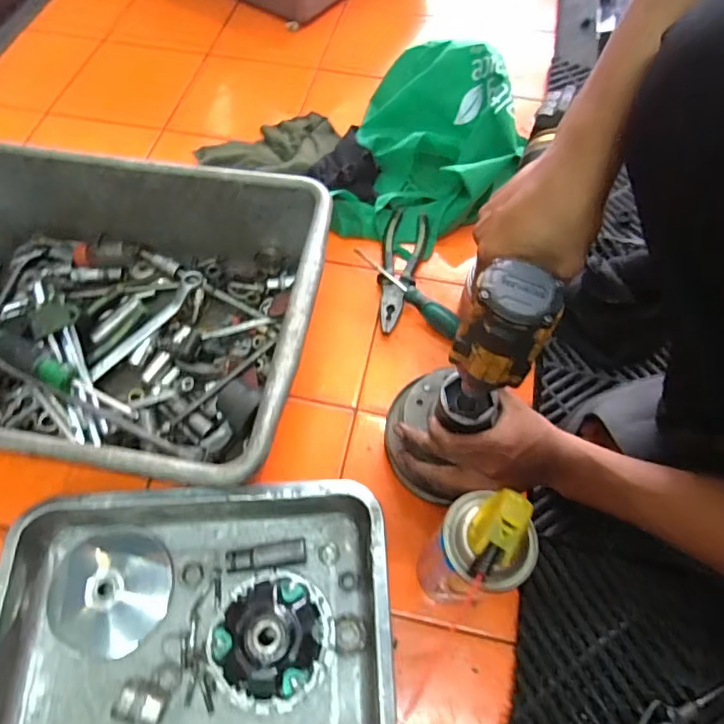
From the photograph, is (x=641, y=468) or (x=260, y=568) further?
(x=260, y=568)

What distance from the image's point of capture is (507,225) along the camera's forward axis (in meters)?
0.362

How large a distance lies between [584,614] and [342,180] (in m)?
0.596

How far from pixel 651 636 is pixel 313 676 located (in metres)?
0.325

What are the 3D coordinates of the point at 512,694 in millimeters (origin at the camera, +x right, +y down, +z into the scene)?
(137, 302, 476)

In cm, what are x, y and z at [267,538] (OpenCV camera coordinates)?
(-9.6, 17.9, 53.4)

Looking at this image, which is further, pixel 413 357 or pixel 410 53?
pixel 410 53

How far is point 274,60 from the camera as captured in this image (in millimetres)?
906

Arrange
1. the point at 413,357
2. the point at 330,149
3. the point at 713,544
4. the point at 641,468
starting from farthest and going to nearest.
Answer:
the point at 330,149, the point at 413,357, the point at 641,468, the point at 713,544

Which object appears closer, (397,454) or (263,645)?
(263,645)

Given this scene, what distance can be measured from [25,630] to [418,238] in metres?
0.604

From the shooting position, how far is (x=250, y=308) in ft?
2.074

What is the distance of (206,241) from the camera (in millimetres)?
663

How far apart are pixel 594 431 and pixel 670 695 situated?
0.247m

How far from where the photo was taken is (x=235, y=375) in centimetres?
58.0

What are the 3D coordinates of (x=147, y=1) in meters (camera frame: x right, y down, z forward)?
(-0.417, -0.704, 1.003)

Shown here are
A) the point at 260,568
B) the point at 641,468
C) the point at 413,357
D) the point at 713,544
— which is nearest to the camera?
the point at 713,544

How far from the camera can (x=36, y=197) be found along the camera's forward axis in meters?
0.628

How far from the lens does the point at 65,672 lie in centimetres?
49.1

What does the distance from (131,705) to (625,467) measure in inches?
18.61

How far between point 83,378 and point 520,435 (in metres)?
0.448

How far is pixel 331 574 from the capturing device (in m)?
0.521

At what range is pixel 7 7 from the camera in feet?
3.083
